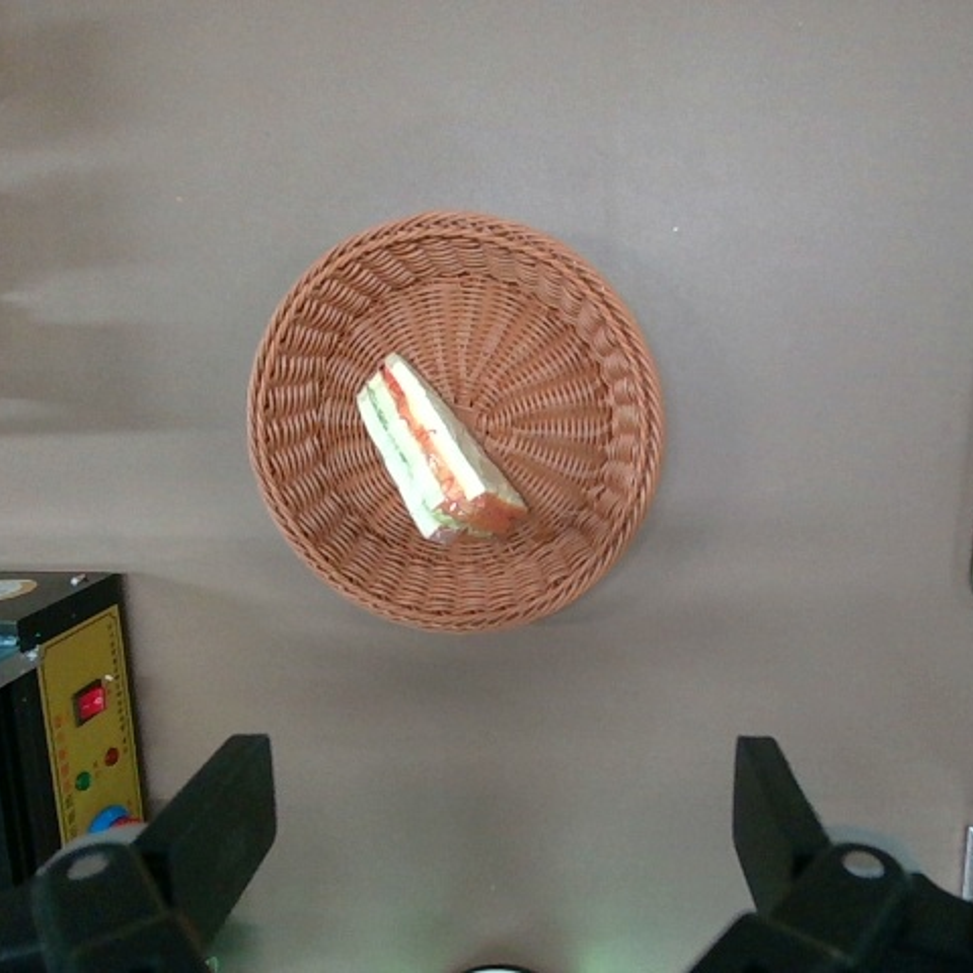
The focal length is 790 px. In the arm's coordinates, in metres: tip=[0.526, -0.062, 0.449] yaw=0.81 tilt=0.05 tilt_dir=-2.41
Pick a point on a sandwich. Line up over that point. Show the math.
Sandwich: at (453, 487)
Spot straight below the gripper: (578, 473)
Error right in the image ≈ -0.076 m
Error up in the image ≈ 0.005 m
Image right, in the arm's axes = (cos(yaw), sin(yaw)) = (cos(0.81), sin(0.81)) = (0.689, 0.724)
Image up, in the arm's axes = (-sin(yaw), cos(yaw)) = (-0.724, 0.689)
Move = error right × image right + error up × image up = -0.076 × (0.689, 0.724) + 0.005 × (-0.724, 0.689) = (-0.056, -0.052) m
New position = tip + move = (0.526, -0.062) + (-0.056, -0.052) = (0.470, -0.114) m
Length of the move = √((-0.056)² + (-0.052)²) = 0.076 m
Lined up before moving (within 0.02 m)? 0.076 ≥ 0.02, so no
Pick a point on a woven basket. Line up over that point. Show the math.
Woven basket: at (519, 335)
Spot straight below the gripper: (578, 473)
Error right in the image ≈ -0.042 m
Error up in the image ≈ 0.102 m
Image right, in the arm's axes = (cos(yaw), sin(yaw)) = (cos(0.81), sin(0.81)) = (0.689, 0.724)
Image up, in the arm's axes = (-sin(yaw), cos(yaw)) = (-0.724, 0.689)
Move = error right × image right + error up × image up = -0.042 × (0.689, 0.724) + 0.102 × (-0.724, 0.689) = (-0.103, 0.040) m
New position = tip + move = (0.526, -0.062) + (-0.103, 0.040) = (0.423, -0.022) m
Length of the move = √((-0.103)² + 0.040²) = 0.110 m
Lined up before moving (within 0.02 m)? 0.110 ≥ 0.02, so no
